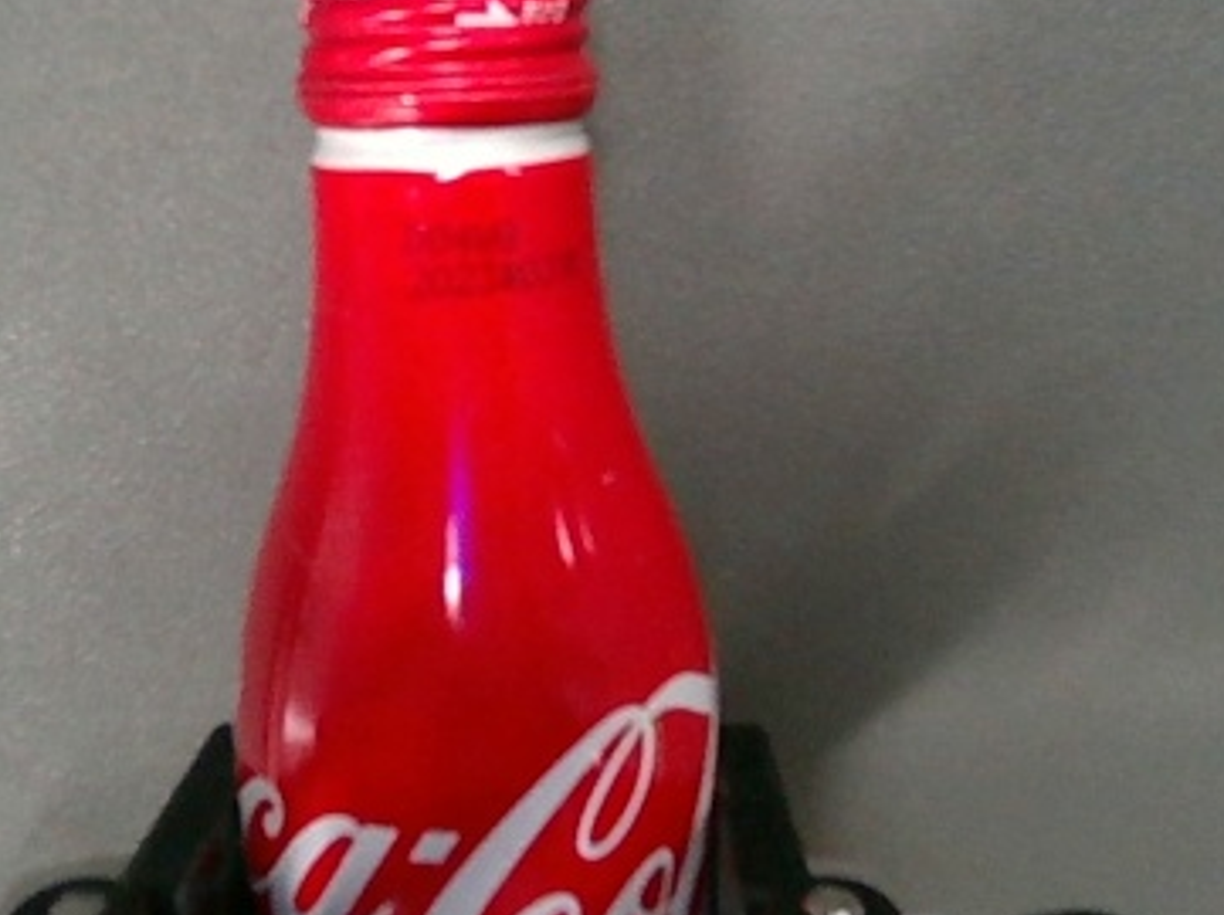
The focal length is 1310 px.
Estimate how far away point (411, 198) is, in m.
0.114
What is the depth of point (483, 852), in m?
0.116
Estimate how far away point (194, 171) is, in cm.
15.0
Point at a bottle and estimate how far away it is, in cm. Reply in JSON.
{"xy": [476, 696], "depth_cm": 11.5}
